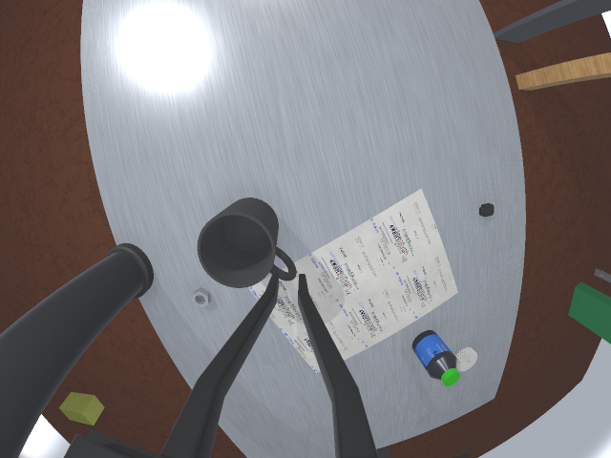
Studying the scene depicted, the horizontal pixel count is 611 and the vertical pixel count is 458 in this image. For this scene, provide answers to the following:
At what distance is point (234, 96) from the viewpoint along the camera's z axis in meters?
0.314

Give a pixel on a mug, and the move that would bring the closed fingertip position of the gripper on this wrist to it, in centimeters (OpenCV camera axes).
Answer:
(242, 245), offset (-7.7, -0.9, 19.9)

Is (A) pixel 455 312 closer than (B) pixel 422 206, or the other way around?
(B) pixel 422 206

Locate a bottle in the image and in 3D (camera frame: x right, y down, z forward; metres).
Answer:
[436,357], at (0.215, 0.210, 0.358)

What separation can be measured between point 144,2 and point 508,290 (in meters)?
0.866

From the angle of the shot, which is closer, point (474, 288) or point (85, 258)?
point (474, 288)

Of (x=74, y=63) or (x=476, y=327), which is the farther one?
(x=74, y=63)

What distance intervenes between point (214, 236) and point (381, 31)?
0.374 m

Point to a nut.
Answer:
(198, 300)

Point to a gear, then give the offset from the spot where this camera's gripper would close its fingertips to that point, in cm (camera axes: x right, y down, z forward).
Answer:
(466, 359), offset (34.7, 24.1, 27.1)

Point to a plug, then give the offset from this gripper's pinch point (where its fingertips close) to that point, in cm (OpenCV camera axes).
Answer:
(486, 210), offset (31.1, -6.3, 20.4)

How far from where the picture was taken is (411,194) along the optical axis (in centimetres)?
36.2

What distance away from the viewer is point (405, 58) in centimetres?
31.3

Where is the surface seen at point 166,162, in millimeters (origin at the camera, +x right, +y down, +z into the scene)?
(-196, -94, 327)

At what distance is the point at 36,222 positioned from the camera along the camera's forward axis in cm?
116.0

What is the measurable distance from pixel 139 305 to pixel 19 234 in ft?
4.203

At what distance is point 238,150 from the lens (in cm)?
33.2

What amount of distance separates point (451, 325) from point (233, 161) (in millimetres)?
477

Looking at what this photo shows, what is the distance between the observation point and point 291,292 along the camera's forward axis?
38.5cm

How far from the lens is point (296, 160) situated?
1.118 feet

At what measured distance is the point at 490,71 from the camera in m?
0.319

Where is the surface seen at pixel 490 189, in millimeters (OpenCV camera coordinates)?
(316, -68, 370)
